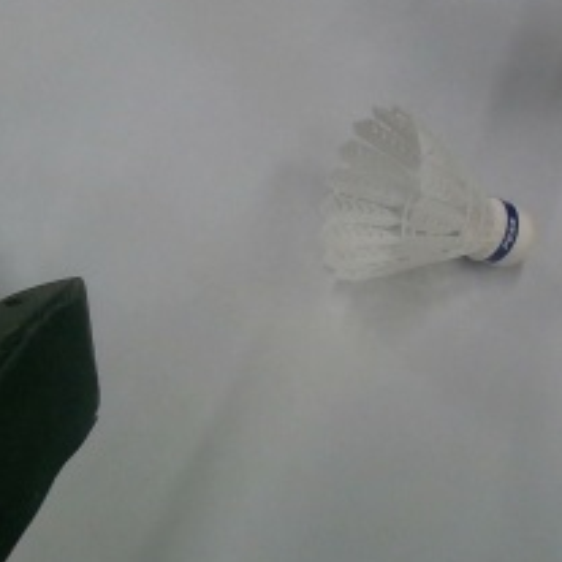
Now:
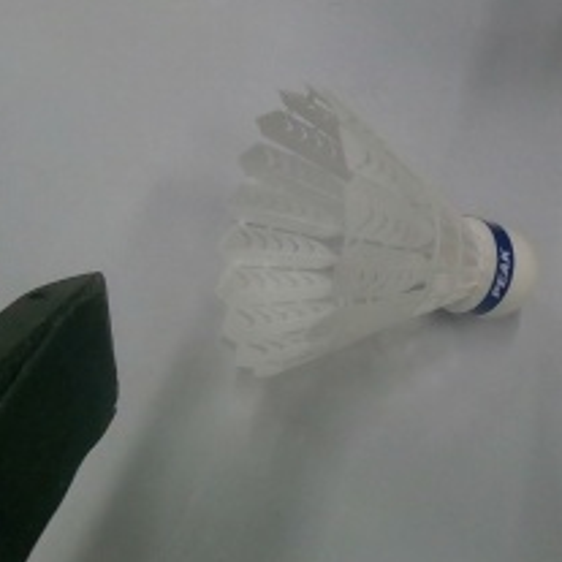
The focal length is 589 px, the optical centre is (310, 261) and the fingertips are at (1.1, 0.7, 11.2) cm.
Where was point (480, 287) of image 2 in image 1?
[494, 241]
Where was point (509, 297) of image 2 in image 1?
[514, 251]
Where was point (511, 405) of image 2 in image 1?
[513, 325]
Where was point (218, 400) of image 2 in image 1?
[320, 305]
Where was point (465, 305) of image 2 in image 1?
[483, 254]
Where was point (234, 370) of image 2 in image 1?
[333, 283]
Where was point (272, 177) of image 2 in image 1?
[360, 164]
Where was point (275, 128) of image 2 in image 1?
[365, 131]
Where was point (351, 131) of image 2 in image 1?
[422, 132]
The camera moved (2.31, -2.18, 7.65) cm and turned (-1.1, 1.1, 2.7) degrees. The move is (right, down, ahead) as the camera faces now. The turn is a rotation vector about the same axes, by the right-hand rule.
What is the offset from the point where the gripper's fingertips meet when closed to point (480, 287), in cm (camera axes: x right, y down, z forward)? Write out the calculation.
Same point in image 1: (494, 241)
Lens distortion: small
Without the rotation = (494, 241) rotated by (1.1, -1.1, -2.7) degrees = (480, 221)
Shift in y = 221 - 287 = -66 px
Pixels from centre = 221 - 261 = -40 px
Depth = (focal length * move down - pixels from centre * move ahead) / shift = (589 * (-2.18) - (-40) * 7.65) / (-66) = (-1284.02 - (-306)) / (-66) = -978.02 / (-66) = 14.8 cm
Right of the camera = (x - centre x) * depth / focal length = (480 - 310) * 14.8 / 589 = 4.3 cm
Down from the camera = (y - centre y) * depth / focal length = (287 - 261) * 14.8 / 589 = 0.7 cm
Offset = (right, down, depth) - fingertips = (4.3, 0.7, 14.8) - (1.1, 0.7, 11.2) = (3.2, 0.0, 3.6) cm
Between the fingers? no
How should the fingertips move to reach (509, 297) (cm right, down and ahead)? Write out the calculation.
Same point in image 1: (514, 251)
Lens distortion: small
Without the rotation = (514, 251) rotated by (1.1, -1.1, -2.7) degrees = (501, 231)
Shift in y = 231 - 297 = -66 px
Pixels from centre = 231 - 261 = -30 px
Depth = (focal length * move down - pixels from centre * move ahead) / shift = (589 * (-2.18) - (-30) * 7.65) / (-66) = (-1284.02 - (-229.5)) / (-66) = -1054.52 / (-66) = 16.0 cm
Right of the camera = (x - centre x) * depth / focal length = (509 - 310) * 16.0 / 589 = 5.4 cm
Down from the camera = (y - centre y) * depth / focal length = (297 - 261) * 16.0 / 589 = 1.0 cm
Offset = (right, down, depth) - fingertips = (5.4, 1.0, 16.0) - (1.1, 0.7, 11.2) = (4.3, 0.3, 4.8) cm
Between the fingers? no
